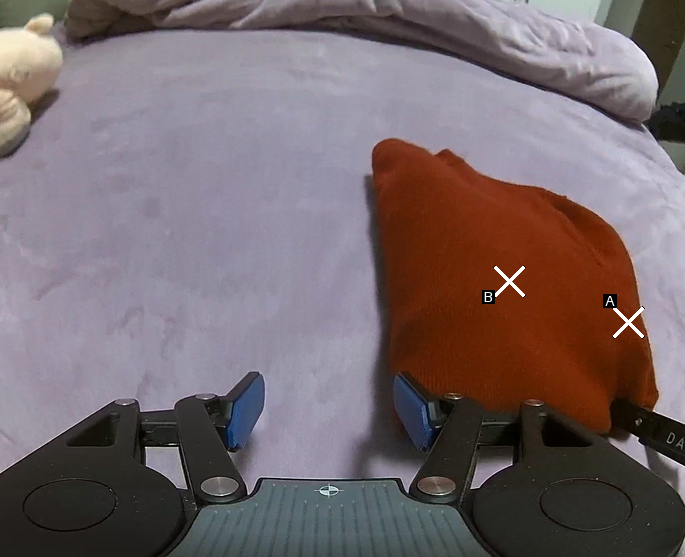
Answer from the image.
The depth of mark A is 19.5 cm.
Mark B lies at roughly 20.0 cm from the camera.
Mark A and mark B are 10.5 cm apart.
